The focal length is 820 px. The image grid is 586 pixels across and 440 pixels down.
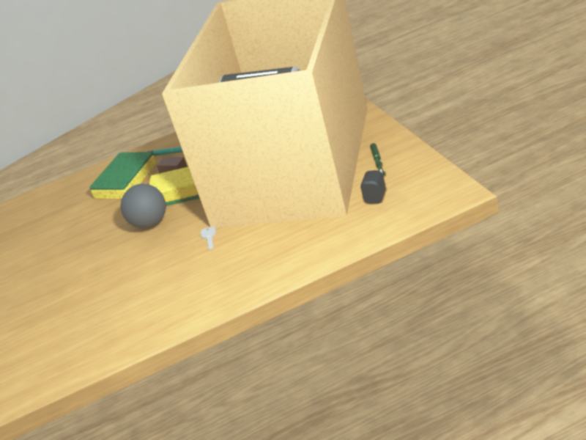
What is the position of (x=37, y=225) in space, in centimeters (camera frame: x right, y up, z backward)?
(-40.6, -0.9, -130.5)

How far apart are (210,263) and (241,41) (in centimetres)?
40.4

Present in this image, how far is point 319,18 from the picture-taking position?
4.172 feet

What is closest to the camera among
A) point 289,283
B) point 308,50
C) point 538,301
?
point 289,283

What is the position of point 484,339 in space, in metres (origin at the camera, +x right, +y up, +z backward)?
(0.506, -0.317, -2.166)

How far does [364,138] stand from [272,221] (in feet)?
0.76

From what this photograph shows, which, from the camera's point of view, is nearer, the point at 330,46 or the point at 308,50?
the point at 330,46

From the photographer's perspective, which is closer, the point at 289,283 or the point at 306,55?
the point at 289,283

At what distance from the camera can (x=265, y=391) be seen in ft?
7.23

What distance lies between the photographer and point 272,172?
110.3cm

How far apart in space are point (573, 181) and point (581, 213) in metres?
0.17

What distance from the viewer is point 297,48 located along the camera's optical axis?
4.293ft

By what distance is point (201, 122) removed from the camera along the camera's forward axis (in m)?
1.07

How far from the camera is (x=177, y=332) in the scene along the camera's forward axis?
101.1 centimetres

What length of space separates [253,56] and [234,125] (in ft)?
0.98

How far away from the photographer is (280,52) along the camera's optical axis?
1.32 m

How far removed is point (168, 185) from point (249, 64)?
0.820 ft

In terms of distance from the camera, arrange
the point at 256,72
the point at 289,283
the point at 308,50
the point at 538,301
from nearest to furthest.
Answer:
the point at 289,283, the point at 256,72, the point at 308,50, the point at 538,301

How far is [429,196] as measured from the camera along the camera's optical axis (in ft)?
3.66

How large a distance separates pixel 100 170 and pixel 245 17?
0.36 metres

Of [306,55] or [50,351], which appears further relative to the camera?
[306,55]

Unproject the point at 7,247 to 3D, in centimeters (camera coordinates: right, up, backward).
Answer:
(-44.3, -4.3, -127.2)

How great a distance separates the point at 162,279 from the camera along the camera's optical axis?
1.11 metres
